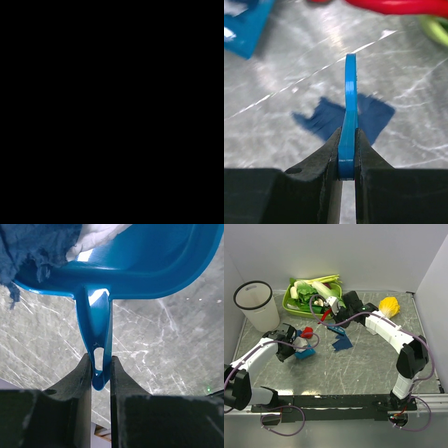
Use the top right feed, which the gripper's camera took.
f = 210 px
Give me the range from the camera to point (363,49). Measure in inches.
12.0 in
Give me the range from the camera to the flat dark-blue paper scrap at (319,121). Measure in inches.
12.6 in
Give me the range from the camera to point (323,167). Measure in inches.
3.1 in
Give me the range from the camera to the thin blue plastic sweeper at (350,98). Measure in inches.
6.1 in
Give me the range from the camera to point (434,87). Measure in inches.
12.2 in
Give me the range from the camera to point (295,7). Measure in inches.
11.8 in
